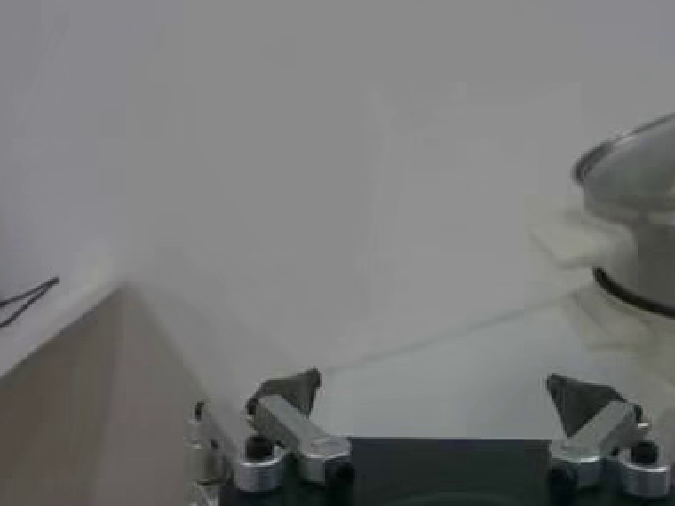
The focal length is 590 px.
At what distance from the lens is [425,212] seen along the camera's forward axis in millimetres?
686

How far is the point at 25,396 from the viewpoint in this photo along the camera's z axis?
817mm

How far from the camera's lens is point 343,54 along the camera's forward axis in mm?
646

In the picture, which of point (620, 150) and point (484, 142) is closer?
point (620, 150)

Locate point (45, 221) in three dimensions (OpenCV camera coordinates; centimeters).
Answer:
(-34.6, -3.9, 74.5)

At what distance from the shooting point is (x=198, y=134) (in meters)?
0.694

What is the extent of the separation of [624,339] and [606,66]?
0.389 meters

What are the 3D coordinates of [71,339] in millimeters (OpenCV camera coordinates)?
(-331, 109, 786)

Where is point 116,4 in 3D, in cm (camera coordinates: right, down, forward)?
(-23.8, -27.1, 66.3)

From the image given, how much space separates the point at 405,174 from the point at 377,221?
65 mm

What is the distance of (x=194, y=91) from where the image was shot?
68.0 centimetres

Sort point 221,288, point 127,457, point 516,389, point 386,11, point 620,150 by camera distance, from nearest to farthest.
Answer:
point 620,150, point 516,389, point 386,11, point 221,288, point 127,457

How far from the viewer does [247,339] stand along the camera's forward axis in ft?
2.496

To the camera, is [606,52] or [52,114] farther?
[52,114]

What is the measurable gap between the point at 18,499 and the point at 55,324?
396 millimetres

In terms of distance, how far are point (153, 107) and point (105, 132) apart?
2.55 inches

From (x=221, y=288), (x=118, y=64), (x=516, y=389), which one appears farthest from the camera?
(x=221, y=288)

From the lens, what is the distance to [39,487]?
2.812ft

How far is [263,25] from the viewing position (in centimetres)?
64.9

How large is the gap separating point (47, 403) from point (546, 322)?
65.0cm

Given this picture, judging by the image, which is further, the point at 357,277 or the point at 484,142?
the point at 357,277

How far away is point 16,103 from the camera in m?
0.709

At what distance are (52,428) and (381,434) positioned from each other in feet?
1.596
